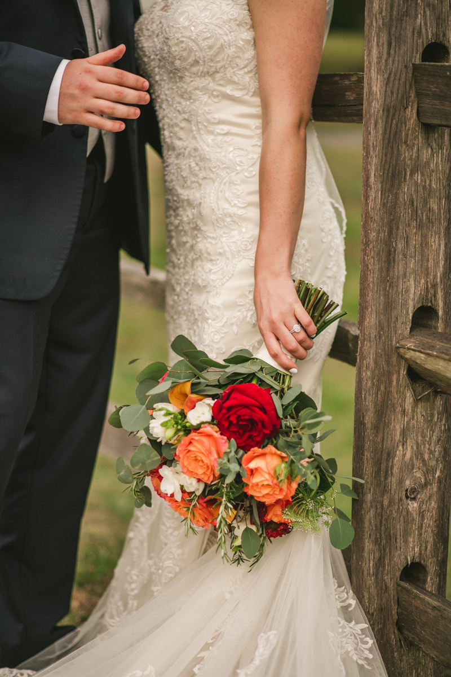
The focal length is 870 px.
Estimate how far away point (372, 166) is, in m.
1.38
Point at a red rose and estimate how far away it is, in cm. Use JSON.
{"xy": [247, 415], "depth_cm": 128.1}
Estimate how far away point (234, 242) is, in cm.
159.2
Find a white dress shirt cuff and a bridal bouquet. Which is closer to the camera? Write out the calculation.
White dress shirt cuff: pixel (54, 95), depth ≈ 145.7 cm
Bridal bouquet: pixel (231, 450), depth ≈ 129.3 cm
Compare the depths: 129.3 < 145.7
Closer: bridal bouquet
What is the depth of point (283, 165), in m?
1.48
